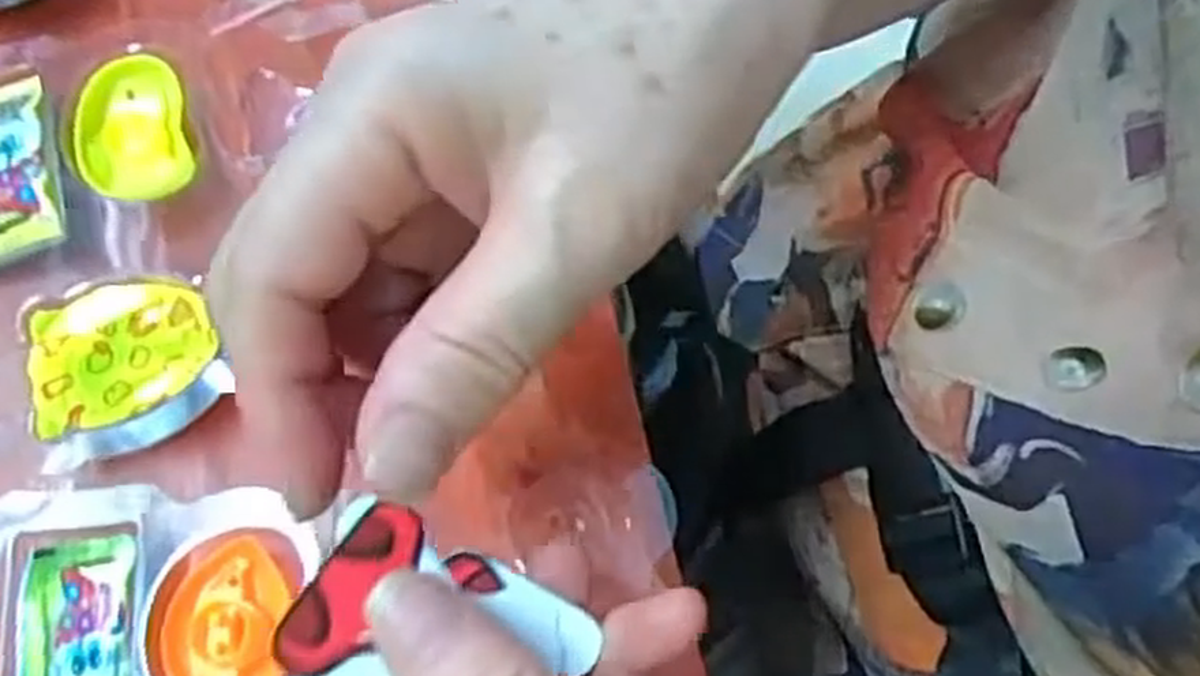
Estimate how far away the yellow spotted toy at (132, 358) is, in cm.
29.2
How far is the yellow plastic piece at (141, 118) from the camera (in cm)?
32.2
